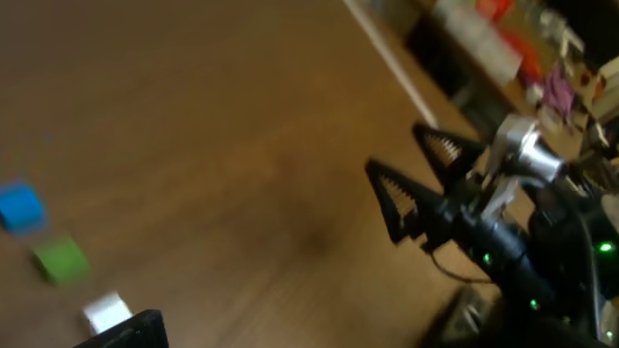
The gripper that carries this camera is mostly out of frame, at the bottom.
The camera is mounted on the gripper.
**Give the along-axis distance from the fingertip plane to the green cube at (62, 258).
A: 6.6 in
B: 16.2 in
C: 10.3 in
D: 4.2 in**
A: 6.6 in

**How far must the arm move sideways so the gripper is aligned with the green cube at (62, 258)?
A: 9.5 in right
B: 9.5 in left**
B: 9.5 in left

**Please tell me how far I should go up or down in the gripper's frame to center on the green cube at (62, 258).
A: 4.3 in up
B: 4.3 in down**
B: 4.3 in down

